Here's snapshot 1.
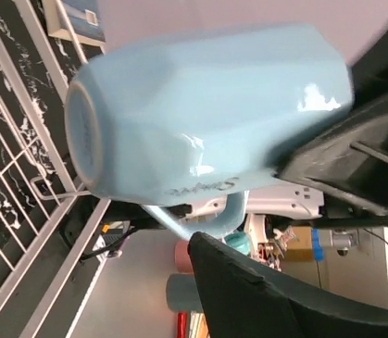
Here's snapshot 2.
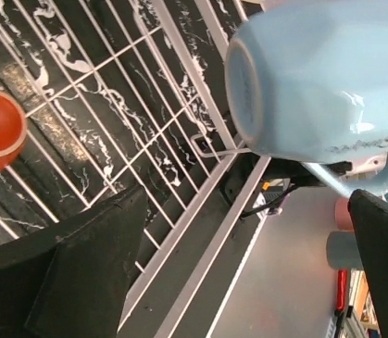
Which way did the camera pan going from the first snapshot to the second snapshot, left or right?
left

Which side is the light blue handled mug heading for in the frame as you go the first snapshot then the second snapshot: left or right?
right

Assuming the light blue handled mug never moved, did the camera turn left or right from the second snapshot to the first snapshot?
right

